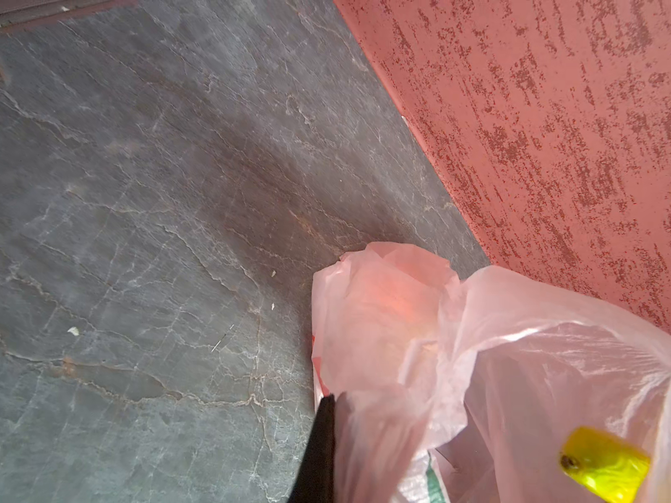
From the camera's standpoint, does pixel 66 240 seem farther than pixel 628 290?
No

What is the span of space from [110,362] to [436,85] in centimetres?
52.4

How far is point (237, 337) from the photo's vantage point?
23.9cm

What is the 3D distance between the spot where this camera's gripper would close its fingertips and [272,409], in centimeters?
17.7

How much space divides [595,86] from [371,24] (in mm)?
324

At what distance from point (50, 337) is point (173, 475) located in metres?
0.115

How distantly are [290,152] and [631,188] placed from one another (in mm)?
510

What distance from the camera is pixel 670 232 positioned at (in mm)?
441

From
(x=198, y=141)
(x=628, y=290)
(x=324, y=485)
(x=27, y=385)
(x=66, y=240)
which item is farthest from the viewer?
(x=628, y=290)

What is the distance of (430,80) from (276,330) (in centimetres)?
43.6

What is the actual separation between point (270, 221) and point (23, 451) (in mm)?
210

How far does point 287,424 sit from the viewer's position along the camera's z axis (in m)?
0.251

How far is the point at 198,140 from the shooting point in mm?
250

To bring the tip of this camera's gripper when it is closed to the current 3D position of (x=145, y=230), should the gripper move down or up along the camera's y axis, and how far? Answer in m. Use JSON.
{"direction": "up", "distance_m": 0.065}

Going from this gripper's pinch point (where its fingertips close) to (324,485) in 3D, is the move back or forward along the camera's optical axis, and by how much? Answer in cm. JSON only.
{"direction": "back", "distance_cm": 3.2}

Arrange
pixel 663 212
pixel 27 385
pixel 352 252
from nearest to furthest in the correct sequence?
pixel 27 385
pixel 352 252
pixel 663 212

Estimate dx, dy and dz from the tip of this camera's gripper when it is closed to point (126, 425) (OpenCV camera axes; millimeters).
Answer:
(-135, 55, 89)

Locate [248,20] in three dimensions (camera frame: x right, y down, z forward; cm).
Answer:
(-9.7, -24.0, 31.3)

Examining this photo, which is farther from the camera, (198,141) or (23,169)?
(198,141)

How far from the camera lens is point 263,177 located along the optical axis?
28.6 centimetres

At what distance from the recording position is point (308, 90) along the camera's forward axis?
353 mm

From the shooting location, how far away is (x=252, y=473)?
0.225 metres

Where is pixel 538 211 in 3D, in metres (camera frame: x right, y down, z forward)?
(0.370, -0.068, 0.516)

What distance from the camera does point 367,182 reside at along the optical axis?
1.283 ft

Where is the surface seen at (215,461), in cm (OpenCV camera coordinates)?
(-8.9, 14.6, 21.1)

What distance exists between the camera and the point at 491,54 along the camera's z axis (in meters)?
0.401
